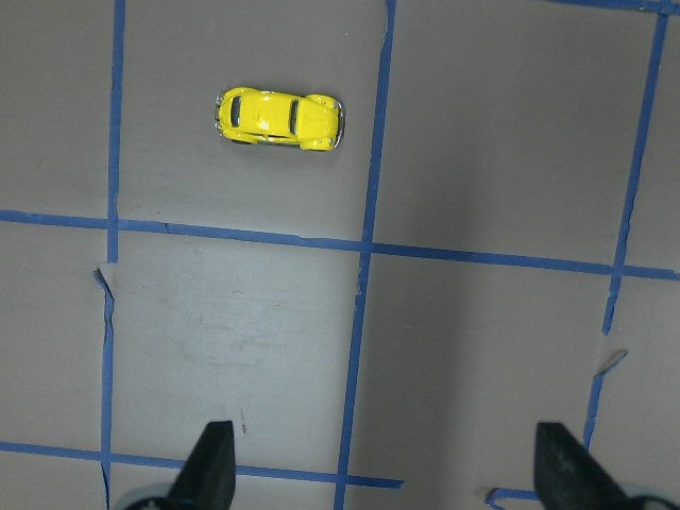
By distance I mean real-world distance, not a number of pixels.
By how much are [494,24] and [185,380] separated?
1.458ft

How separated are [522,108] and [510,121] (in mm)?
15

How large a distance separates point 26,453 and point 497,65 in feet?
1.97

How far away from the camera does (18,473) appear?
0.50m

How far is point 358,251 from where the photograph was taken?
18.45 inches

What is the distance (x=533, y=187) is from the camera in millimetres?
460

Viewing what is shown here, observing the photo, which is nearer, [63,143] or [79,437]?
[63,143]

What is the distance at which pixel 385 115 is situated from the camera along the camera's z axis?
17.78 inches

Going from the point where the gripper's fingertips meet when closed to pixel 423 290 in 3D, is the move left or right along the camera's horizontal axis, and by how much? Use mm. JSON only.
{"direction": "right", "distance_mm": 64}

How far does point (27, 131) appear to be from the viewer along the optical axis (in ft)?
1.49

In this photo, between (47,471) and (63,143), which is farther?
(47,471)

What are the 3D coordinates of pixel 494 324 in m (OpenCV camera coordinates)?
(0.146, 0.069, 0.479)

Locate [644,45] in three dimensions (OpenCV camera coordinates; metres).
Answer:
(0.271, -0.189, 0.442)

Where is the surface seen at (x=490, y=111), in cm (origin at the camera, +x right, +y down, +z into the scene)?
(13.3, -13.1, 45.0)

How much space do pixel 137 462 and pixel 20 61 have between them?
402 millimetres

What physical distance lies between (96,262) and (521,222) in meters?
0.41

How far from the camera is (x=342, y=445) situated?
49.7cm

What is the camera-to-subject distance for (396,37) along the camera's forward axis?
1.449 feet

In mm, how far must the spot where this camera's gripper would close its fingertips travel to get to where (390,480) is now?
384

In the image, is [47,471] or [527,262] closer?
[527,262]

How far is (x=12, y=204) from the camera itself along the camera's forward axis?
0.46m

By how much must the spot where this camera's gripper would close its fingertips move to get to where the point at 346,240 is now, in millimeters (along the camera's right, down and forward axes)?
(-10, -71, 307)

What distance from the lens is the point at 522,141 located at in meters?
0.45

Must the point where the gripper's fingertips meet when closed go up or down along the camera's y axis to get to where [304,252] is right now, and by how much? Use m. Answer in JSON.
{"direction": "up", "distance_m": 0.060}

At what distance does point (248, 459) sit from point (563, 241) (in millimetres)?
379
